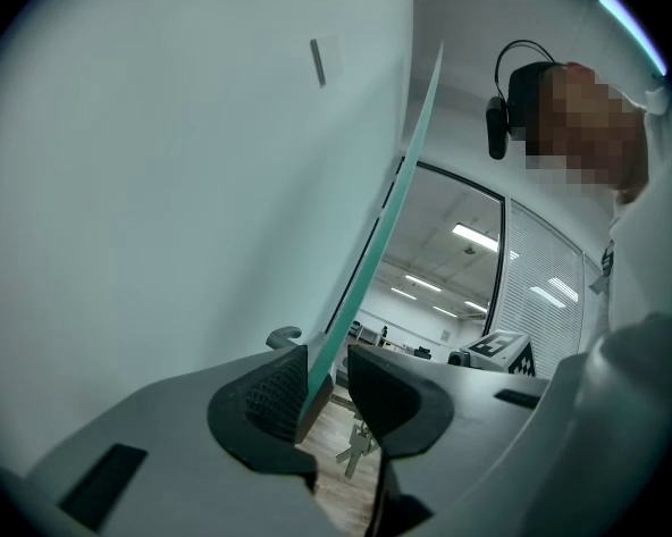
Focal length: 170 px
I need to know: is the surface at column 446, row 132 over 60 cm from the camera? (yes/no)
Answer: yes
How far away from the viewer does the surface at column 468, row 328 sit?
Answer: roughly 193.4 in
